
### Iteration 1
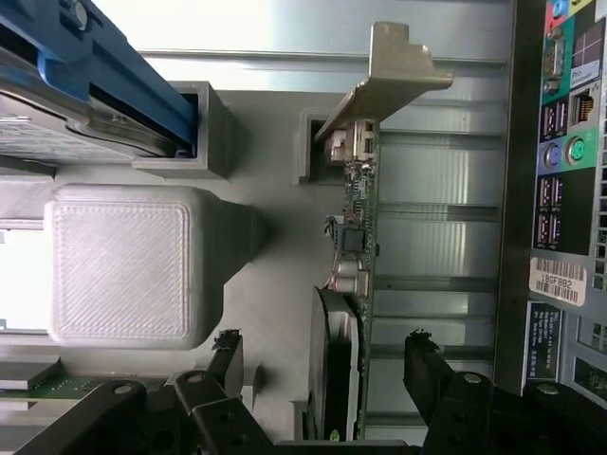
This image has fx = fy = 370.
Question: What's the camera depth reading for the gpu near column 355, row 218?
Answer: about 0.143 m


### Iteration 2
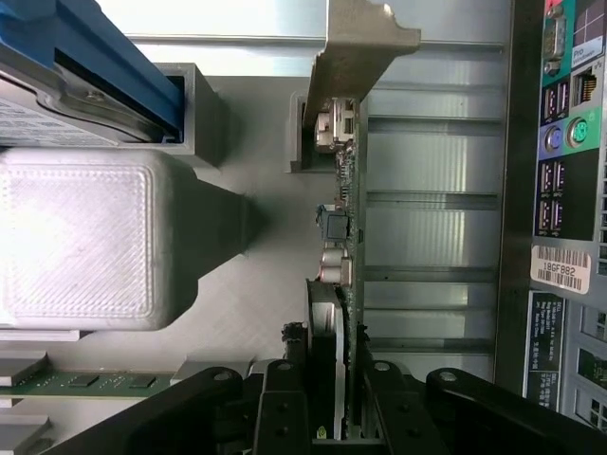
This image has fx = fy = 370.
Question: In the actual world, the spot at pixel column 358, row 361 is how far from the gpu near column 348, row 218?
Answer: about 0.048 m

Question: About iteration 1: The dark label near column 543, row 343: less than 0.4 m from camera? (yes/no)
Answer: yes


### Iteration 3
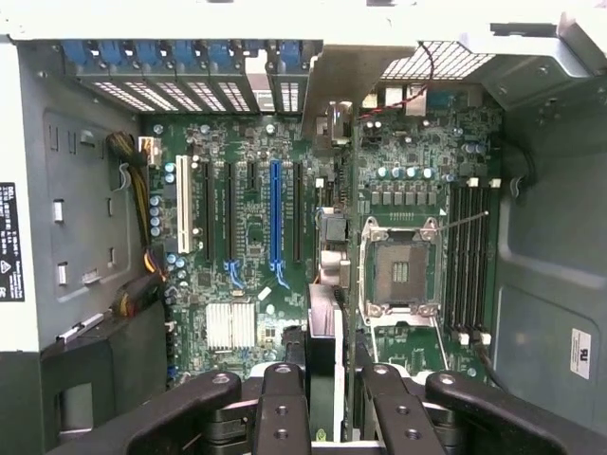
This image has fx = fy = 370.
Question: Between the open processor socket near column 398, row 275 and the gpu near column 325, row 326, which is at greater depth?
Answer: the open processor socket

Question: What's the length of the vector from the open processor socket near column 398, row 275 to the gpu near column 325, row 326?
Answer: about 0.241 m

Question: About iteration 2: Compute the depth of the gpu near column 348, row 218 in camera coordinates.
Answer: about 0.133 m

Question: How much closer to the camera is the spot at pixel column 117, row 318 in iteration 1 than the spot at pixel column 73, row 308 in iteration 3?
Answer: 0.173 m

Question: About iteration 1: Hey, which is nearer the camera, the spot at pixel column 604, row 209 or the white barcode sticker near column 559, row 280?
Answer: the spot at pixel column 604, row 209

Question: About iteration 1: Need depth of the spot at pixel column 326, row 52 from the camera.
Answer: about 0.202 m

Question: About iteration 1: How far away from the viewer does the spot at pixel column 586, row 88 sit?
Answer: about 0.158 m

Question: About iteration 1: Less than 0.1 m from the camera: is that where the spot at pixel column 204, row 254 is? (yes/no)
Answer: yes

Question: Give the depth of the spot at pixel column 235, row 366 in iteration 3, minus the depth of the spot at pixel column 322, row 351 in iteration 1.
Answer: 0.221 m

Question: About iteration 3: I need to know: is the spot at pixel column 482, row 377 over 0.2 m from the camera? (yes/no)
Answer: yes

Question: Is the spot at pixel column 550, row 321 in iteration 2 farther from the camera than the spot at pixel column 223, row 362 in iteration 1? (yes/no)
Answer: yes

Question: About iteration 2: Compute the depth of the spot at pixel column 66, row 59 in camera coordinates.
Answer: about 0.085 m

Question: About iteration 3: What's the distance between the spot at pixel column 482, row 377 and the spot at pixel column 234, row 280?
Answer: about 0.257 m

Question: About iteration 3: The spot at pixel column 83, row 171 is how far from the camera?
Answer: about 0.249 m

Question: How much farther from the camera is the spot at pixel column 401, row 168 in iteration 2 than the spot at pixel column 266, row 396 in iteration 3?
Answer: 0.109 m

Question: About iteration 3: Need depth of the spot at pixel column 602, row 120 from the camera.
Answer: about 0.226 m

